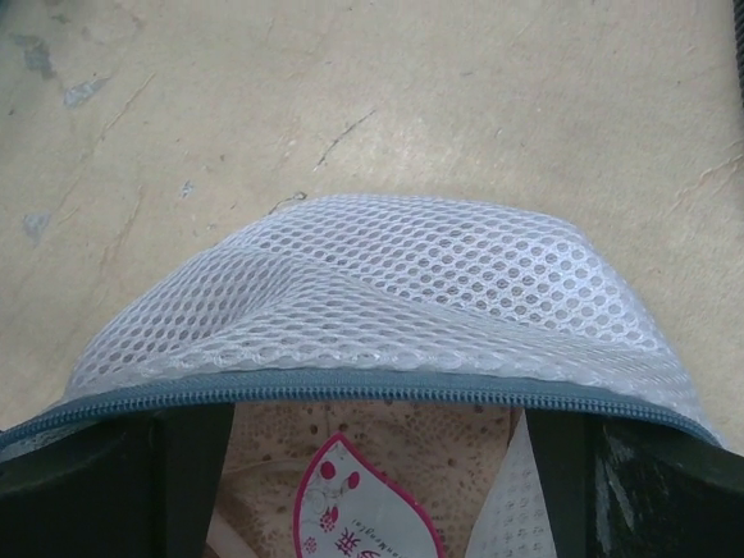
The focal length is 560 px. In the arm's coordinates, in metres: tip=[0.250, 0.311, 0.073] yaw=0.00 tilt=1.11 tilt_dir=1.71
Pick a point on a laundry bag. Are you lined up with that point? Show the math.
Laundry bag: pixel (387, 319)
Where the gripper would land, going straight down: (378, 372)
Error right in the image ≈ 0.016 m
Error up in the image ≈ 0.005 m
Image right, in the arm's axes = (cos(yaw), sin(yaw)) = (cos(0.00), sin(0.00)) = (1.000, 0.000)
Image up, in the arm's axes = (-sin(yaw), cos(yaw)) = (0.000, 1.000)
Move = error right × image right + error up × image up = 0.016 × (1.000, 0.000) + 0.005 × (0.000, 1.000) = (0.016, 0.005) m
Target = tip + move = (0.250, 0.311) + (0.016, 0.005) = (0.266, 0.316) m
Distance to move = √(0.016² + 0.005²) = 0.017 m
Lined up (within 0.02 m)? 0.017 < 0.02, so yes
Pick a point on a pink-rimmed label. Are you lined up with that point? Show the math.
Pink-rimmed label: pixel (368, 544)
Where the gripper would land, going straight down: (378, 372)
Error right in the image ≈ -0.023 m
Error up in the image ≈ -0.057 m
Image right, in the arm's axes = (cos(yaw), sin(yaw)) = (cos(0.00), sin(0.00)) = (1.000, 0.000)
Image up, in the arm's axes = (-sin(yaw), cos(yaw)) = (0.000, 1.000)
Move = error right × image right + error up × image up = -0.023 × (1.000, 0.000) + (-0.057) × (0.000, 1.000) = (-0.023, -0.057) m
Target = tip + move = (0.250, 0.311) + (-0.023, -0.057) = (0.227, 0.254) m
Distance to move = √((-0.023)² + (-0.057)²) = 0.061 m
Lined up (within 0.02 m)? 0.061 ≥ 0.02, so no
